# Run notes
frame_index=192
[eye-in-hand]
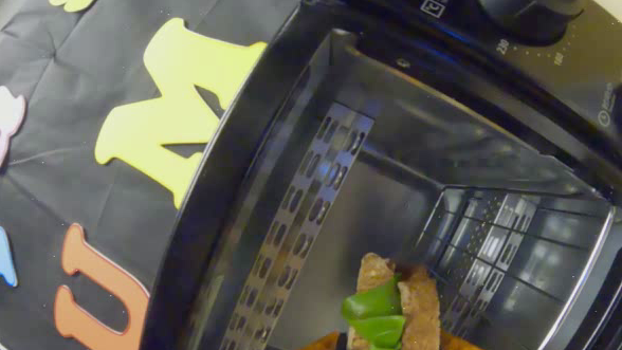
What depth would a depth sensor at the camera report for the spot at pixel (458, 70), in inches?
3.5 inches.
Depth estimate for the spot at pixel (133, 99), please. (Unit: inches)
23.8 inches.
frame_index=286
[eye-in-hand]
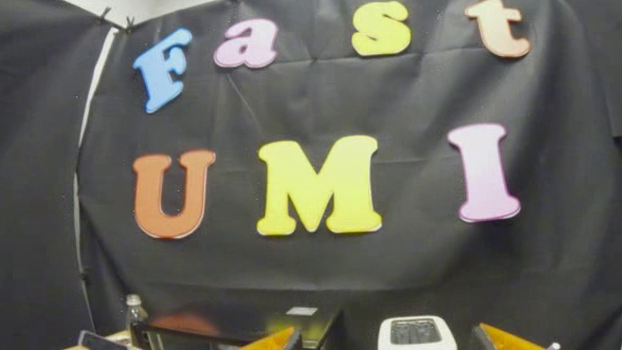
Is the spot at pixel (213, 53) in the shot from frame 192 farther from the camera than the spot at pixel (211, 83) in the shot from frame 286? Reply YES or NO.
NO.
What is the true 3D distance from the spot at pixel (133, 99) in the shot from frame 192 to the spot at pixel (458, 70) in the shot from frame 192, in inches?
26.3 inches.
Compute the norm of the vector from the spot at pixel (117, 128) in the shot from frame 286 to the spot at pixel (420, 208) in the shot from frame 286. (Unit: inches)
42.4 inches.
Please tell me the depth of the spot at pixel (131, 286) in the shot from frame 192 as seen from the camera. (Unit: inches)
22.2 inches.
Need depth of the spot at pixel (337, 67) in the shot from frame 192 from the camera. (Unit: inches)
4.5 inches.
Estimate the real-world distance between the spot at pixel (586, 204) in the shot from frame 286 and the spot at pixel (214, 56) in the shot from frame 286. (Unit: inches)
52.8 inches.
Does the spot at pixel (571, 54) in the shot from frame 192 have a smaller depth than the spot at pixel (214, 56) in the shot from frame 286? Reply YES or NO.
YES.
